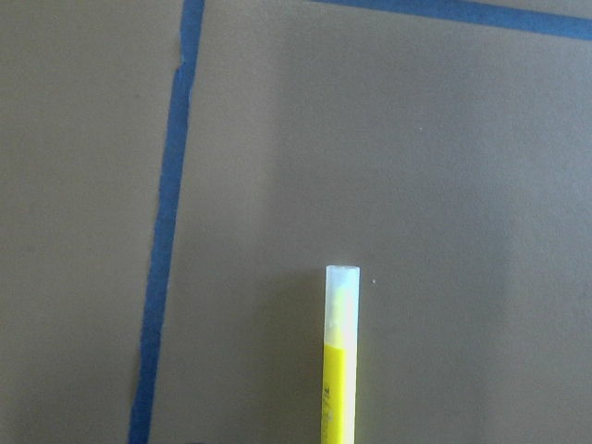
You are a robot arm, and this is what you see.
The yellow pen @ (339, 360) sits 197 millimeters from the camera.
The spot at (289, 87) has a depth from the camera of 205 millimeters.
The segment joining the yellow pen @ (339, 360) and the spot at (289, 87) has a length of 131 millimeters.
Relative to the camera, the spot at (62, 173) sits at a depth of 203 millimeters.
